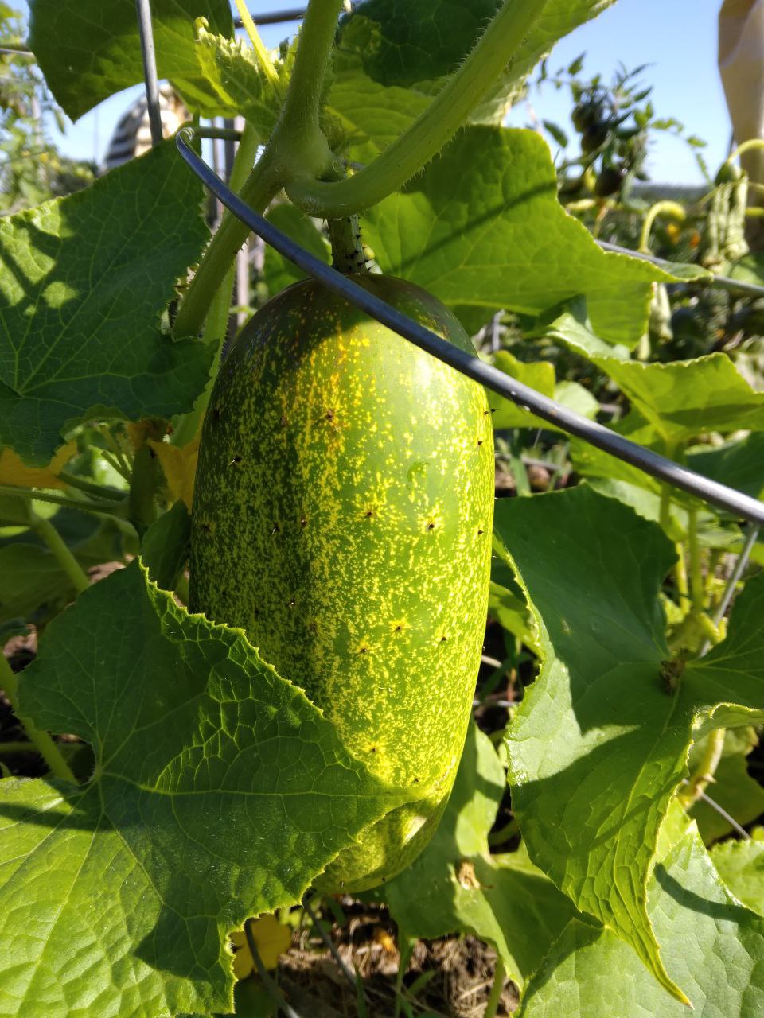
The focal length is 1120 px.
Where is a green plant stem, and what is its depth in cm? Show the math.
Pixel: (219, 298)
Endpoints: (182, 445), (253, 127)
Size in pixels = sqrt((253 - 182)^2 + (445 - 127)^2) = 326 px
Actual size ≈ 9.2 cm
Distance = focal length * actual size / size in pixels = 1120 * 9.2 / 326 = 31.6 cm
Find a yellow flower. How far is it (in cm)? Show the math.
Pixel: (264, 942)
Endpoints: (233, 966), (287, 926)
Size in pixels = sqrt((287 - 233)^2 + (966 - 926)^2) = 67 px
Actual size ≈ 2.1 cm
Distance = focal length * actual size / size in pixels = 1120 * 2.1 / 67 = 35.1 cm
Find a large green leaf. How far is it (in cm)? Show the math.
Pixel: (505, 237)
Endpoints: (401, 192), (646, 301)
Size in pixels = sqrt((646 - 401)^2 + (301 - 192)^2) = 268 px
Actual size ≈ 7.8 cm
Distance = focal length * actual size / size in pixels = 1120 * 7.8 / 268 = 32.6 cm
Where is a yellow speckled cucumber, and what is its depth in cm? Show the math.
Pixel: (353, 534)
Endpoints: (313, 285), (404, 865)
Size in pixels = sqrt((404 - 313)^2 + (865 - 285)^2) = 587 px
Actual size ≈ 13.7 cm
Distance = focal length * actual size / size in pixels = 1120 * 13.7 / 587 = 26.1 cm
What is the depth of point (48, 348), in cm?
27.2
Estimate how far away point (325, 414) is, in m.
0.254
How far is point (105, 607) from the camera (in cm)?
26.6
